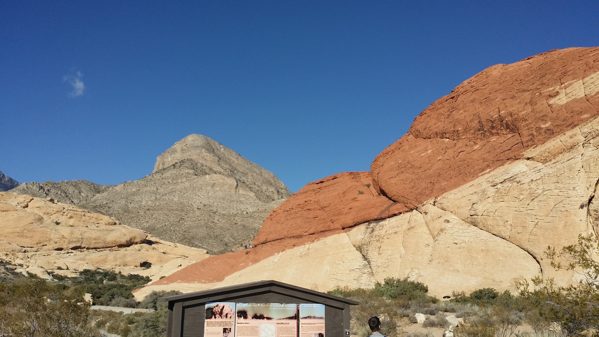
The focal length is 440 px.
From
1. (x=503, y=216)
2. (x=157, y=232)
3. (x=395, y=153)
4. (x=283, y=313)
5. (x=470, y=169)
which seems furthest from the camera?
(x=157, y=232)

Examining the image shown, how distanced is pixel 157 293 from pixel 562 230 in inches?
1192

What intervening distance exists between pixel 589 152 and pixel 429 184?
906 cm

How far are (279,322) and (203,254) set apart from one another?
5265cm

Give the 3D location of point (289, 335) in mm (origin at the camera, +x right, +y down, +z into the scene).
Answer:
(-200, 3239, 8547)

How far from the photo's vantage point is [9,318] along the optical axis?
13086 millimetres

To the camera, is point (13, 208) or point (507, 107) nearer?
point (507, 107)

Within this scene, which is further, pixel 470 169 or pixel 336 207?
pixel 336 207

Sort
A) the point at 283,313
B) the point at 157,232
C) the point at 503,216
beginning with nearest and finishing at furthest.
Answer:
1. the point at 283,313
2. the point at 503,216
3. the point at 157,232

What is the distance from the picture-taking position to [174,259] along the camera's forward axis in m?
56.4

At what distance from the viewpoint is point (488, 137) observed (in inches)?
971

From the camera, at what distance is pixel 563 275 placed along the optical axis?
17203 mm

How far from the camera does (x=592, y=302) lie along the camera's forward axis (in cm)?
970

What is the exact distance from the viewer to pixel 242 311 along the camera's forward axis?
8570 mm

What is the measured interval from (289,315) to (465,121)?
21.3 meters

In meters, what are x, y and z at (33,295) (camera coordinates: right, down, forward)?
(-8.30, 3.96, 13.73)

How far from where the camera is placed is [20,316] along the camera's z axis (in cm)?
1316

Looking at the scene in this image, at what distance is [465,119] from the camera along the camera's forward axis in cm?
2662

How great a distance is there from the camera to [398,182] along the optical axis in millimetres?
29234

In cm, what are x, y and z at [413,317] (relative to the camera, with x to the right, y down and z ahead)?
(445, 579, 1712)

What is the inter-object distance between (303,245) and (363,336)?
61.6 ft

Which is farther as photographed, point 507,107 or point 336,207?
point 336,207

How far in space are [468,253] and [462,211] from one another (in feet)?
7.83
